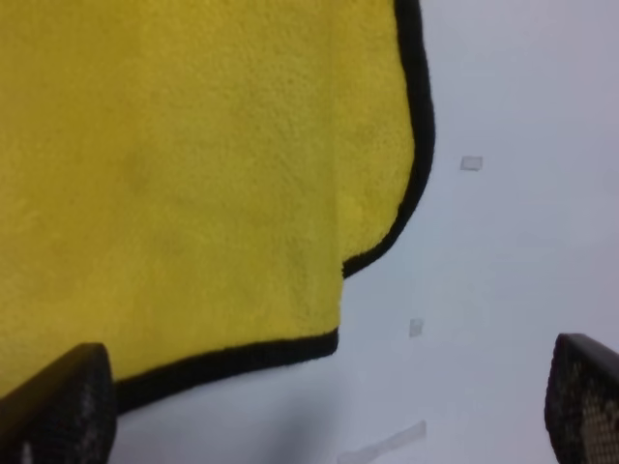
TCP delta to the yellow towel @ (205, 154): Left by 3.5 centimeters, then up by 3.0 centimeters, then forward by 7.3 centimeters.
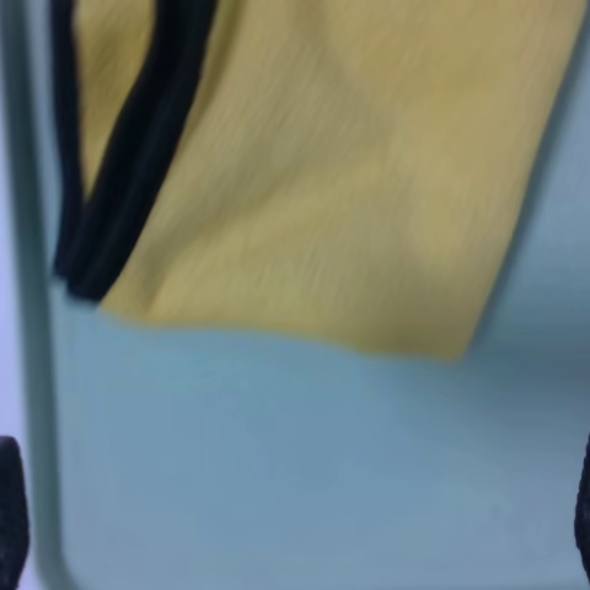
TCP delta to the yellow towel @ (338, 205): Right by 1.8 centimeters, then up by 0.6 centimeters, then forward by 15.3 centimeters.
